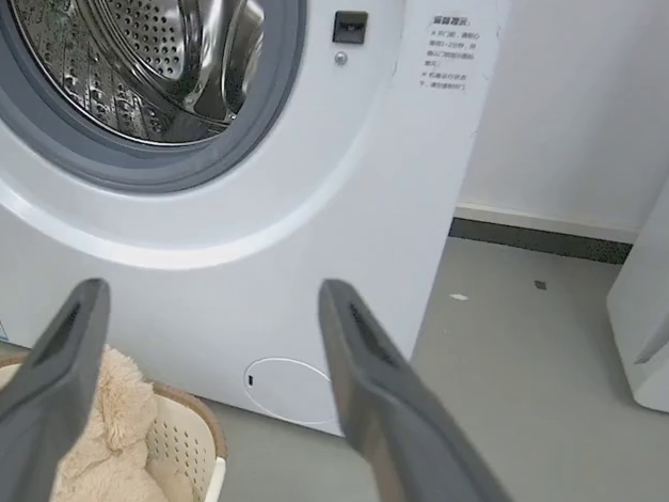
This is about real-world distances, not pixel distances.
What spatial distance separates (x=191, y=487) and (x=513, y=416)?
435 millimetres

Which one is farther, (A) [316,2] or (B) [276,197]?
(B) [276,197]

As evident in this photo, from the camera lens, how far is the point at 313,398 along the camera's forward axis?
1.986ft

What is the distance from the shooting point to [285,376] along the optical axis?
1.944 ft

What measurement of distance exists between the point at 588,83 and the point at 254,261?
0.62 metres

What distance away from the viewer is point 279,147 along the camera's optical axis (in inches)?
17.71

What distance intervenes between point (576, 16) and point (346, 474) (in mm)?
686

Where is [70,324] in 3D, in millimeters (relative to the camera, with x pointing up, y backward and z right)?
(-13, -87, -47)

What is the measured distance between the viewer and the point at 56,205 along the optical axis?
52.8 centimetres

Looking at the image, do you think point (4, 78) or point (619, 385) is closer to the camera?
point (4, 78)

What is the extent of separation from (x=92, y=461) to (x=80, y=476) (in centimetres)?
1.7

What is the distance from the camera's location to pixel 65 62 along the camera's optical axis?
2.203 feet

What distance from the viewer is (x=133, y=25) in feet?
2.48

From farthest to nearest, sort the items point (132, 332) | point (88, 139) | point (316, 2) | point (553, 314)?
point (553, 314) → point (132, 332) → point (88, 139) → point (316, 2)

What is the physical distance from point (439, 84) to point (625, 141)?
63.5 cm

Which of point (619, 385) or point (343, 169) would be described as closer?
point (343, 169)

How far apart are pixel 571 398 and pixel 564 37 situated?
0.50 m

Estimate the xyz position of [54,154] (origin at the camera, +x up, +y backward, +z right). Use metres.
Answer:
(0.102, -0.491, -0.284)

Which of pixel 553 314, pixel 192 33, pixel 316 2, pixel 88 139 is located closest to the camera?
pixel 316 2

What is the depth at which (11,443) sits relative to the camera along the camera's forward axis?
6.3cm

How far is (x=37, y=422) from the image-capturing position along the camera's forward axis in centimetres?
6.8

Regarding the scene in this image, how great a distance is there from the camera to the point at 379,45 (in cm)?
38.8

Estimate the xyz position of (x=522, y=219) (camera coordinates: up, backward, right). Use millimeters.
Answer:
(54, -1004, 313)
